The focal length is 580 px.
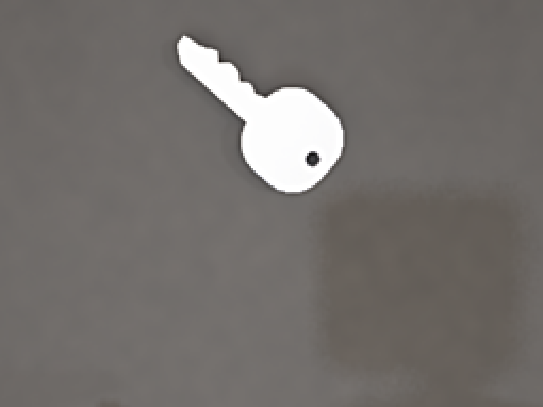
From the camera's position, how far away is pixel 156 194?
140mm

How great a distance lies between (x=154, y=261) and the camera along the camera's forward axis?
0.14 m

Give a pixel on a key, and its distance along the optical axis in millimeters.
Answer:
(273,122), 136 millimeters

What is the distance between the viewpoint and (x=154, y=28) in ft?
0.45

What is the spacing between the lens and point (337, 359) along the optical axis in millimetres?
146

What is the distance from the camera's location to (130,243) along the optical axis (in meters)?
0.14

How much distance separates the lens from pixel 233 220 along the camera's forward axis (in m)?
0.14

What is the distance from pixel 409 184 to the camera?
14.2 cm

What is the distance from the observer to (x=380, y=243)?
0.14 m
